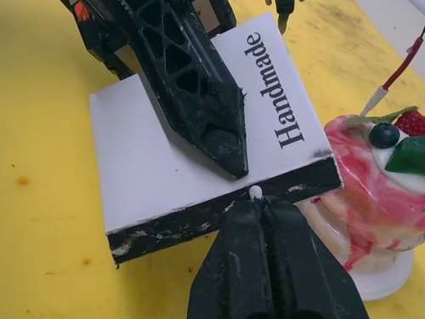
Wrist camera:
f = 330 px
camera depth of the match at column 255, row 193	10.6 cm
point column 165, row 292 distance from viewpoint	16.2 cm
point column 208, row 192 range from camera	11.2 cm
point column 191, row 81 depth	12.0 cm
camera range to point column 166, row 92	12.0 cm
